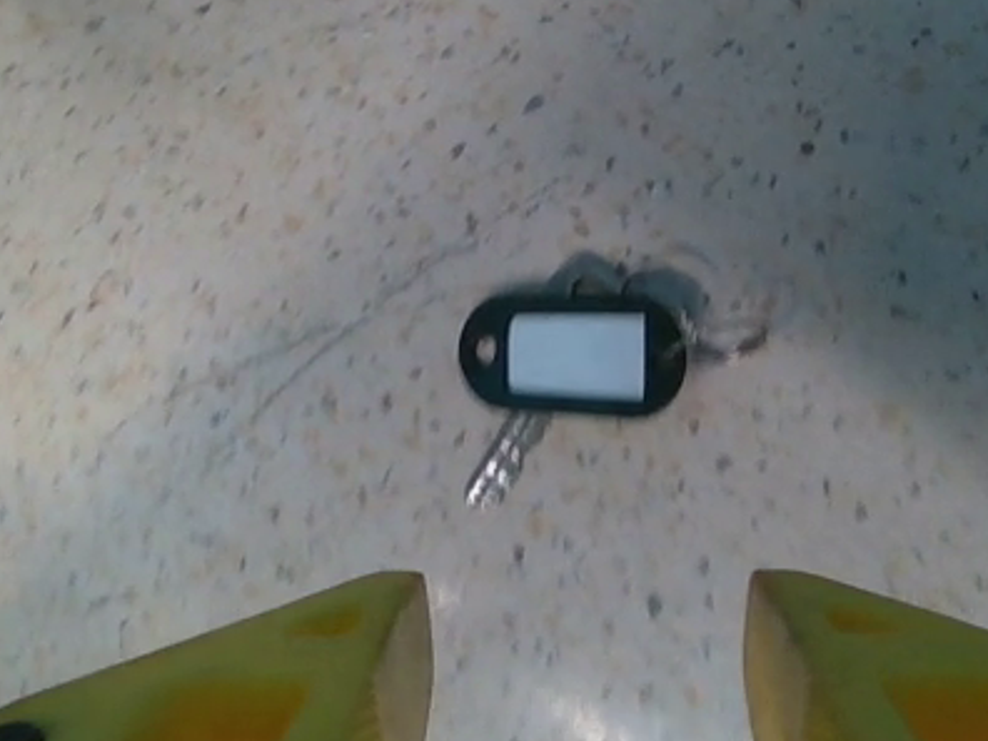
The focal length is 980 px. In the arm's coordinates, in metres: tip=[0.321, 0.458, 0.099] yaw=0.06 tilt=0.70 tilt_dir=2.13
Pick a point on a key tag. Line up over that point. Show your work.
Key tag: at (577, 355)
Where the gripper would land: (766, 522)
Gap right in the image ≈ -0.032 m
Gap up in the image ≈ 0.029 m
Image right, in the arm's axes = (cos(yaw), sin(yaw)) = (cos(0.06), sin(0.06)) = (0.998, 0.060)
Image up, in the arm's axes = (-sin(yaw), cos(yaw)) = (-0.060, 0.998)
Move = gap right · image right + gap up · image up = -0.032 · (0.998, 0.060) + 0.029 · (-0.060, 0.998) = (-0.034, 0.027) m
New position = tip + move = (0.321, 0.458) + (-0.034, 0.027) = (0.287, 0.485) m
Distance to move = √((-0.034)² + 0.027²) = 0.043 m
Lined up to begin with (within 0.02 m)? 0.043 ≥ 0.02, so no
